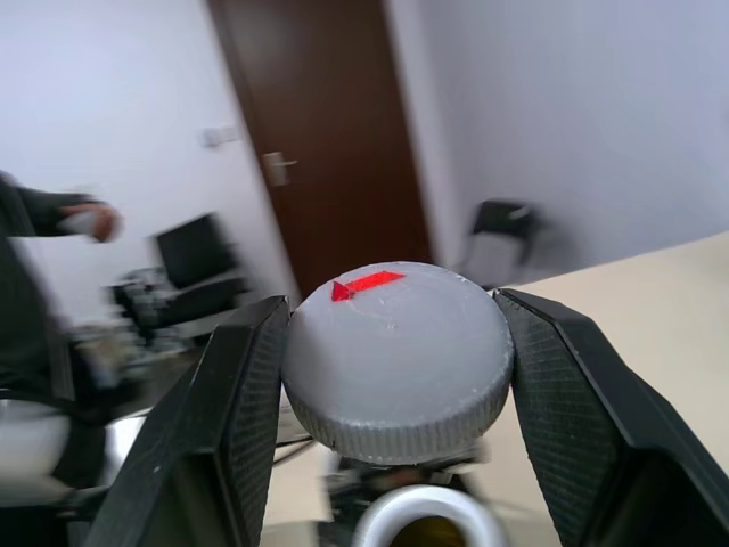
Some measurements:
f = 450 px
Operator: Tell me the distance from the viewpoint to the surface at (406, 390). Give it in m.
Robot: 0.082 metres
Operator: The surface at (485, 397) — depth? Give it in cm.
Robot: 8.0 centimetres
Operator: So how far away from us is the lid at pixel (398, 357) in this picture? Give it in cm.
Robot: 8.8 centimetres
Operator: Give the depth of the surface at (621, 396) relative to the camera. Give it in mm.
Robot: 62 millimetres
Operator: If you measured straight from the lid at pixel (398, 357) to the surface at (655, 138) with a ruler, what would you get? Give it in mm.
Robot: 996 millimetres
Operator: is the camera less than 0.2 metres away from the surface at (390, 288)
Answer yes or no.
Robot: Yes
